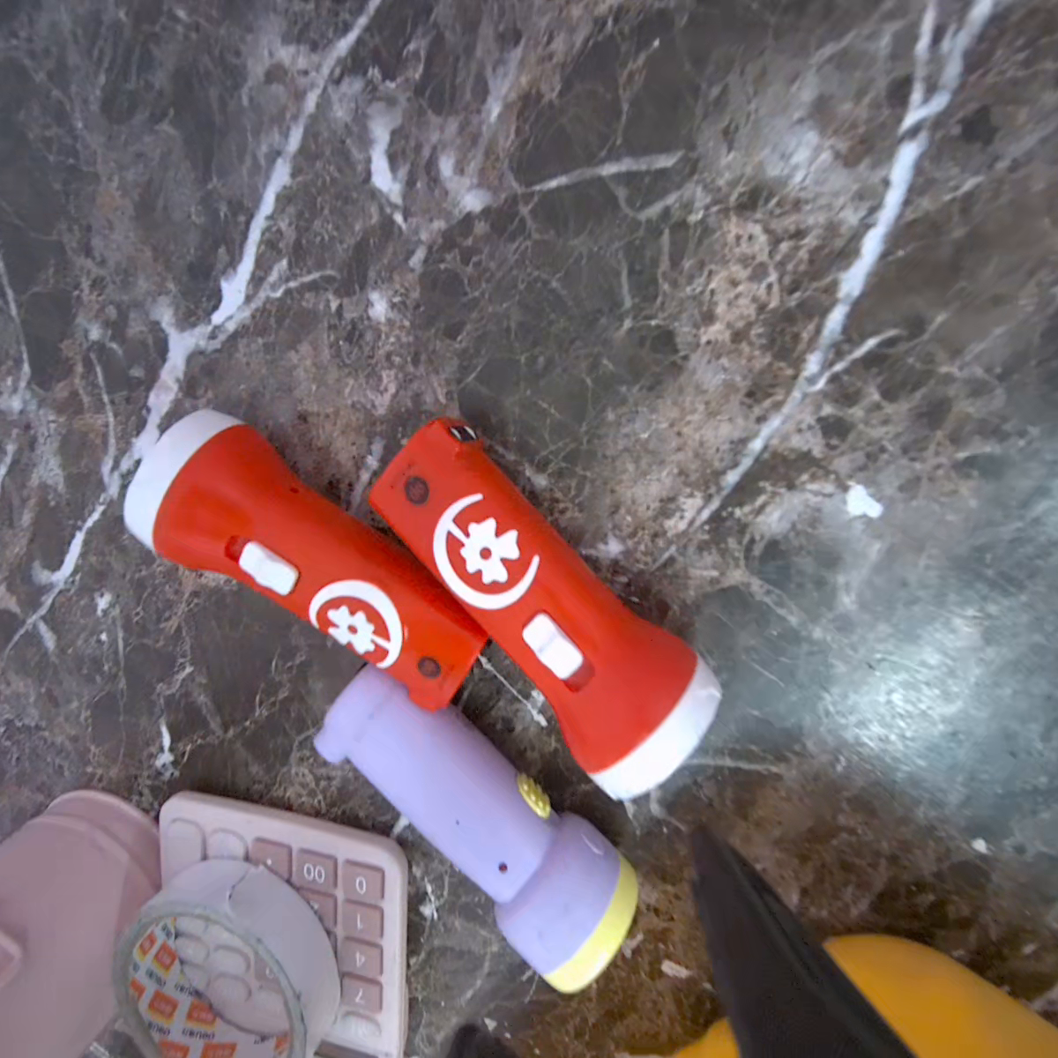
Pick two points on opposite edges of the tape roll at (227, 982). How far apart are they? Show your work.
True span ≈ 9.1 cm
Edges: (115, 958), (335, 958)
Apparent span = 335 - 115 = 220 px
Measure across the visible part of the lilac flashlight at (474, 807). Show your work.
True span ≈ 12.0 cm
Edges: (350, 682), (617, 951)
Apparent span = √((617 - 350)² + (951 - 682)²) = 379 px
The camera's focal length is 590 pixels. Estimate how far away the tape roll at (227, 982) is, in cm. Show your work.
Distance from the camera = focal length × true span / apparent span = 590 × 9.1 / 220 = 24.4 cm
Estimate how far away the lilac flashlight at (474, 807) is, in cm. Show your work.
Distance from the camera = focal length × true span / apparent span = 590 × 12.0 / 379 = 18.7 cm
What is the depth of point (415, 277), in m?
0.205
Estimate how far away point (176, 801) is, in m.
0.256
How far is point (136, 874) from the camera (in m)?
0.267
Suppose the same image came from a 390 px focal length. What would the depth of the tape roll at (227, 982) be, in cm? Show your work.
Distance from the camera = focal length × true span / apparent span = 390 × 9.1 / 220 = 16.1 cm
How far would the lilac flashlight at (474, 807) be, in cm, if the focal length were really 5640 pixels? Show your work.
Distance from the camera = focal length × true span / apparent span = 5640 × 12.0 / 379 = 178.6 cm
